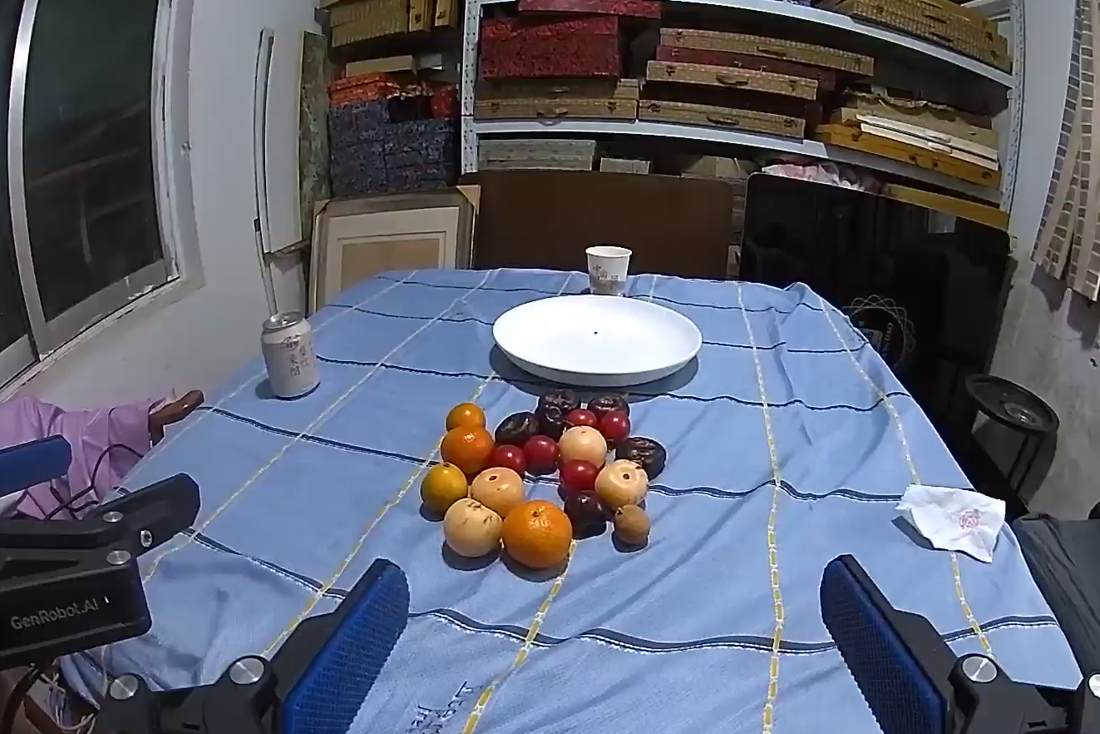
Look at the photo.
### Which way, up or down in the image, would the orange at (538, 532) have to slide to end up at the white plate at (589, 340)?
up

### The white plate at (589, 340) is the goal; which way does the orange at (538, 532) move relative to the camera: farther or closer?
farther

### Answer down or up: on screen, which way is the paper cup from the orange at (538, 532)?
up

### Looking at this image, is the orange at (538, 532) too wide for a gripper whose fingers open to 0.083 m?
nope

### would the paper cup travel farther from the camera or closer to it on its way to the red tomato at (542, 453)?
closer

